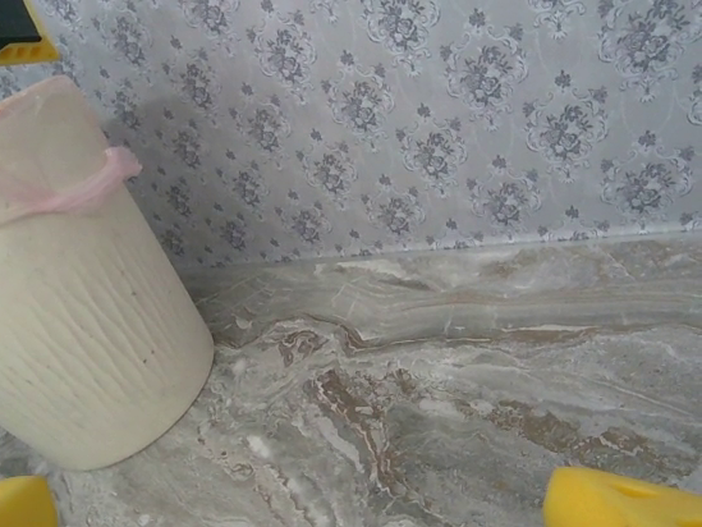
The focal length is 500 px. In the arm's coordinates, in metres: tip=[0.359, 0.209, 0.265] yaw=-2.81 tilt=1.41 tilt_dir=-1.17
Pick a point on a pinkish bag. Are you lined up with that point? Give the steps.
Pinkish bag: pixel (86, 186)
Where the gripper would land, going straight down: below the picture
Error right in the picture ≈ -0.170 m
Error up in the picture ≈ 0.310 m
Picture right, in the arm's axes = (cos(yaw), sin(yaw)) = (cos(-2.81), sin(-2.81)) = (-0.946, -0.326)
Picture up, in the arm's axes = (-sin(yaw), cos(yaw)) = (0.326, -0.946)
Move = error right × picture right + error up × picture up = -0.170 × (-0.946, -0.326) + 0.310 × (0.326, -0.946) = (0.262, -0.238) m
Target = tip + move = (0.359, 0.209) + (0.262, -0.238) = (0.621, -0.029) m
Length of the move = √(0.262² + (-0.238)²) = 0.354 m
Lined up (within 0.02 m)? 0.354 ≥ 0.02, so no
